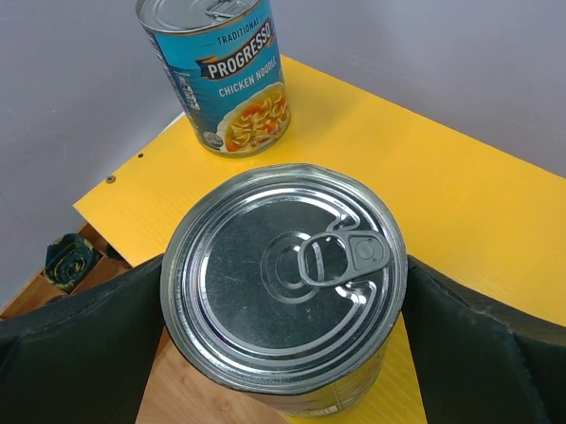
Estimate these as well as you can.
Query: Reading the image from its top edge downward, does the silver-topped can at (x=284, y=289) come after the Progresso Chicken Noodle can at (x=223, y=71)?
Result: yes
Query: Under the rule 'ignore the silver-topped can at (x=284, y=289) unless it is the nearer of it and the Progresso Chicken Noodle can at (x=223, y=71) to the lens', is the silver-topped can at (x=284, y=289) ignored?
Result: no
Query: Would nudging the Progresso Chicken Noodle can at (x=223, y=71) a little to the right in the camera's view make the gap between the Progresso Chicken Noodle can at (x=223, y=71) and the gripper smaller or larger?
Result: smaller
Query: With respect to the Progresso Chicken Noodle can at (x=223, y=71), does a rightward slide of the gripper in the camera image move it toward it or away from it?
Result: away from it
